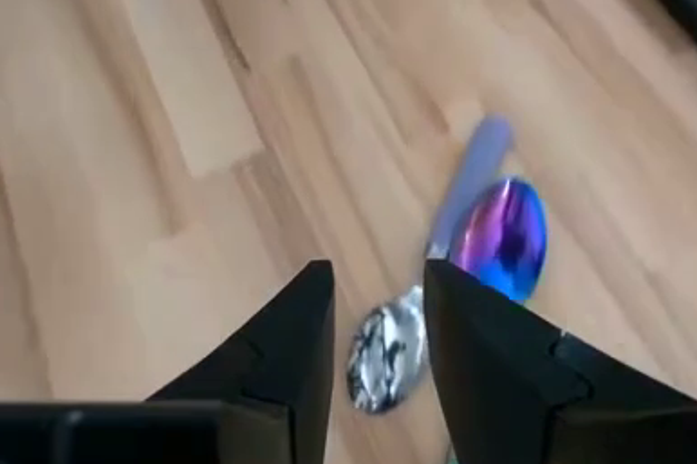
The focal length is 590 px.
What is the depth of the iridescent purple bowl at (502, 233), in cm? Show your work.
Actual size ≈ 3.9 cm
Edges: (472, 211), (544, 259)
Apparent size = √((544 − 472)² + (259 − 211)²) = 87 px
Distance = focal length × actual size ÷ apparent size = 590 × 3.9 ÷ 87 = 26.4 cm
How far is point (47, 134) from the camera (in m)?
0.323
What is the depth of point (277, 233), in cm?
29.6
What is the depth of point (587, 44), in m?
0.341
